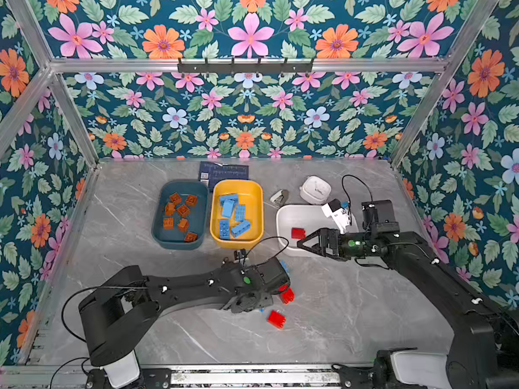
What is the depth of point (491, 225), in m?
0.831
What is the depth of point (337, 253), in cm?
71.9
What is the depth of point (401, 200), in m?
1.114
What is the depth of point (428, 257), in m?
0.566
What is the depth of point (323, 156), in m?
1.258
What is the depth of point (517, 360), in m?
0.437
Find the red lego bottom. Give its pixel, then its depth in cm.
(274, 318), 85.3 cm
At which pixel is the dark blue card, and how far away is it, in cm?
(211, 172), 116.3 cm
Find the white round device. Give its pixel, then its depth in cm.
(315, 190), 108.6 cm
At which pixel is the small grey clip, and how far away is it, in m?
(279, 198), 1.085 m
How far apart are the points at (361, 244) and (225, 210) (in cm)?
46.0
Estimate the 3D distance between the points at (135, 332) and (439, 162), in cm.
103.9
